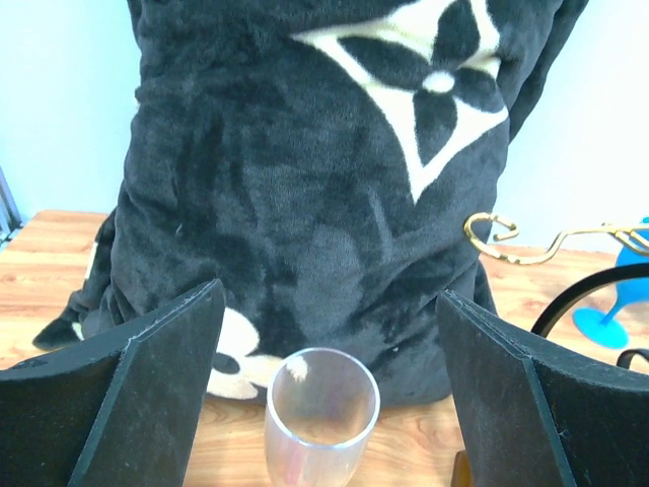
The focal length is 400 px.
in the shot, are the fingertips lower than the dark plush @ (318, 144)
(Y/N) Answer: Y
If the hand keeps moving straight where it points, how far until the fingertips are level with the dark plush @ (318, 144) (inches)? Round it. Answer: 4 inches
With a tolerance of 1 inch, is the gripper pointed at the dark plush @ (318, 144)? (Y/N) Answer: Y
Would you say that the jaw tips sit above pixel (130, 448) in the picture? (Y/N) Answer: Y
